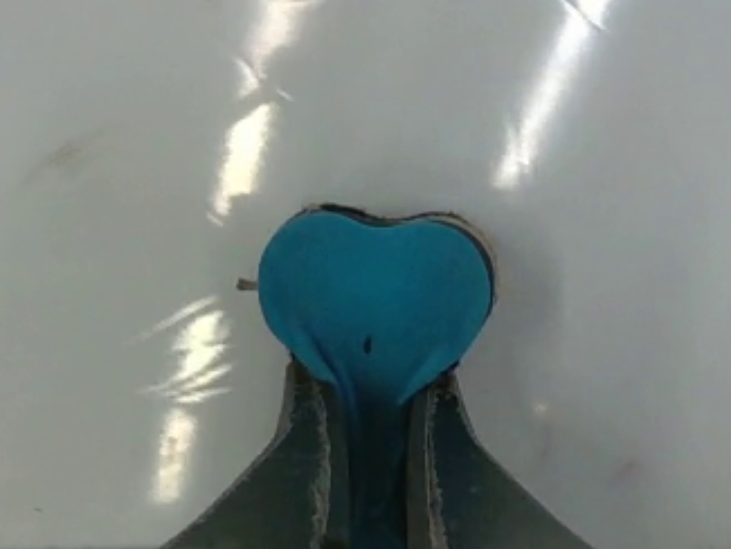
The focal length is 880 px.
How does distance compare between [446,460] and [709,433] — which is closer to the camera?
[446,460]

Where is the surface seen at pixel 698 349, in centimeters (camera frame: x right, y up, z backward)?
(5.7, -1.3, -14.8)

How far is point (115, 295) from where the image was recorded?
0.148 meters

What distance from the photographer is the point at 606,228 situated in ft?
0.470

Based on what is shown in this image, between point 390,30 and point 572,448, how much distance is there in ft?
0.254

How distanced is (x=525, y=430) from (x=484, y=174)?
0.148 ft

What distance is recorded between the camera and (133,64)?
14.0 centimetres

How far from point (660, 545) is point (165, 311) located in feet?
0.317

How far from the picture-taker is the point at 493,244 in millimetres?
145

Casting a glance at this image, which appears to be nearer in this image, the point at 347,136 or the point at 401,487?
the point at 401,487

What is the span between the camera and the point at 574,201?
14.3 cm

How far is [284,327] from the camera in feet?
0.428

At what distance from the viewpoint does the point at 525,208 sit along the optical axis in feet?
0.471

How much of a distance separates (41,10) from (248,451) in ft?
0.261

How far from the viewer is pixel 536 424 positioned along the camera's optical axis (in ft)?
0.498

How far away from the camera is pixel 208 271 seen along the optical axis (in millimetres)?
147

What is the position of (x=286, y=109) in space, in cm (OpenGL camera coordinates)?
(-1.2, 2.6, -14.1)

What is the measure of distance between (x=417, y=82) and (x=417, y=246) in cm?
2.8

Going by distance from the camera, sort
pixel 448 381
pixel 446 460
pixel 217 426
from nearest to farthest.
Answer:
pixel 446 460 → pixel 448 381 → pixel 217 426

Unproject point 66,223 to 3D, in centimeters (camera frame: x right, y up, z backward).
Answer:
(-4.9, 0.8, -14.6)

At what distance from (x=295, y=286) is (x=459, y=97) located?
0.133ft

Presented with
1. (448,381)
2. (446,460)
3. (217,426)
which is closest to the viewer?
(446,460)

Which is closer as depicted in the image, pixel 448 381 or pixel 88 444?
pixel 448 381
